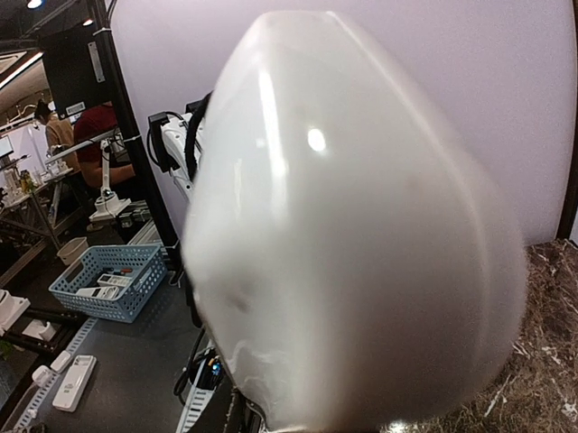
How far off is the surface at column 152, row 397 from whoever took this picture, in millimetres? Format: JSON Answer: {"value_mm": 436}
Which of these is closer to the viewer: the surface at column 156, row 122 or the surface at column 48, row 203? Format: JSON Answer: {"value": "surface at column 156, row 122"}
between the surface at column 53, row 363 and the surface at column 140, row 237 which is further from camera
Format: JSON Answer: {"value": "surface at column 140, row 237"}
how far apart the remote control @ column 75, row 382 and the surface at column 205, row 387
Report lengths in millimetres. Format: JSON Answer: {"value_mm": 277}
please estimate depth for the remote control @ column 75, row 382
Report lengths in millimetres. Format: JSON Answer: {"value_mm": 449}
Distance of the surface at column 32, row 275 from the lens, in millimetres? Format: JSON Answer: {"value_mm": 2282}
